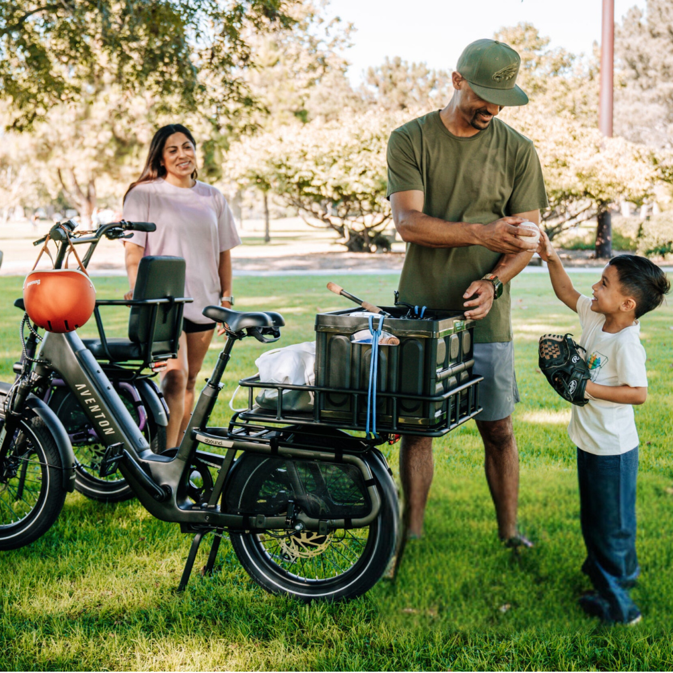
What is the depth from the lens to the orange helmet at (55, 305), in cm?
340.4
